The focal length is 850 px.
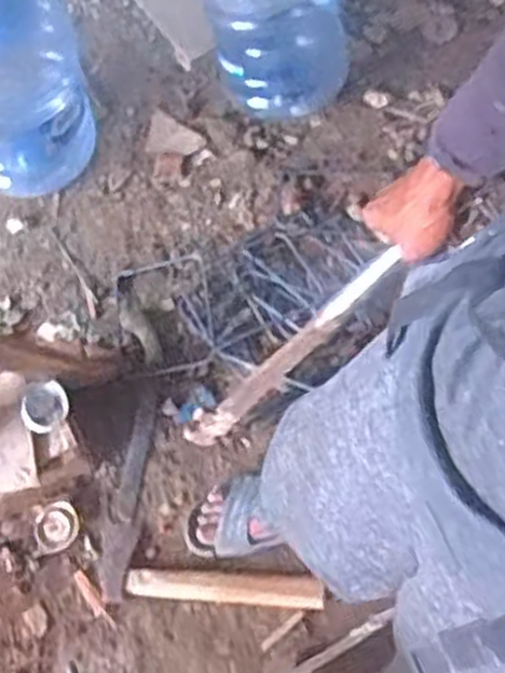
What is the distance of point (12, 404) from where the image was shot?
4.762ft

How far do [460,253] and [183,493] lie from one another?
3.510 ft

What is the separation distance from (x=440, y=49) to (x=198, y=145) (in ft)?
2.267

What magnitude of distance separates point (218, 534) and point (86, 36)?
1264 millimetres

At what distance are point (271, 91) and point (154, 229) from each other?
1.283 ft

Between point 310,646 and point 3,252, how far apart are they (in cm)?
94.4

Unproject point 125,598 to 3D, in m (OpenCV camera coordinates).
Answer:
(-0.212, 0.426, 1.446)

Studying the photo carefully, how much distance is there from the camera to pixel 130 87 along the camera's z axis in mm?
1934

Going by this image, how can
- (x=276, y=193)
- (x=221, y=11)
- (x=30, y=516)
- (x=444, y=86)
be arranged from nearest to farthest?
(x=30, y=516) < (x=221, y=11) < (x=276, y=193) < (x=444, y=86)

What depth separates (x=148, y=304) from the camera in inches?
65.66

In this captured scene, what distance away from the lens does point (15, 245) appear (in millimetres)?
1740

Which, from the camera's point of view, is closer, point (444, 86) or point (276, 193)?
point (276, 193)

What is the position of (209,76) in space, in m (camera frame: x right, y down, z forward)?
(-0.098, -0.613, 1.952)

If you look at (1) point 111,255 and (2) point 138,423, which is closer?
(2) point 138,423

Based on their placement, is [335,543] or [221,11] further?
[221,11]

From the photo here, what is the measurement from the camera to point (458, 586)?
52.5cm

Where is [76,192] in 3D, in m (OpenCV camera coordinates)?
(-0.381, -0.311, 1.792)

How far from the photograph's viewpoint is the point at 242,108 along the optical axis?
1911mm

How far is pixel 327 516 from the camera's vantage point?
2.761 feet

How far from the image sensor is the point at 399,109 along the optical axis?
1.968m

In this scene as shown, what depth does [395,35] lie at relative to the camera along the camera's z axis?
208.8 centimetres

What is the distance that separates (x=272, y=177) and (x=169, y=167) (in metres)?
0.224

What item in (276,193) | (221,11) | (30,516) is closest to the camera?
(30,516)
